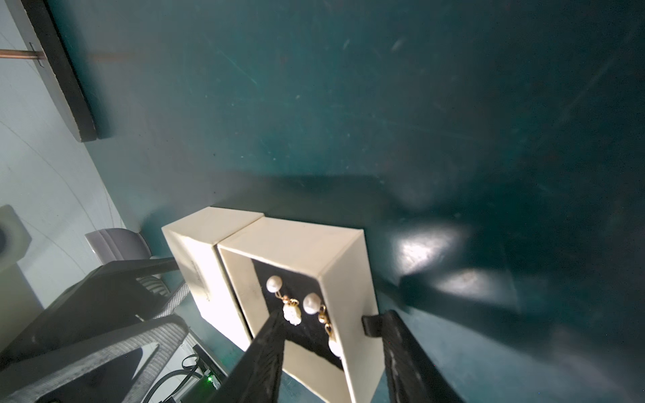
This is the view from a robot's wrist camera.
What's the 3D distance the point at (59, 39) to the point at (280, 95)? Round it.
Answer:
40 cm or so.
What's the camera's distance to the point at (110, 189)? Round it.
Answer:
I'd say 48 cm.
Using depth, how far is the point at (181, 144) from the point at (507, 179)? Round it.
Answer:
Around 21 cm.
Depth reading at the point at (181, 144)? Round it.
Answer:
The camera is 19 cm from the point at (181, 144).
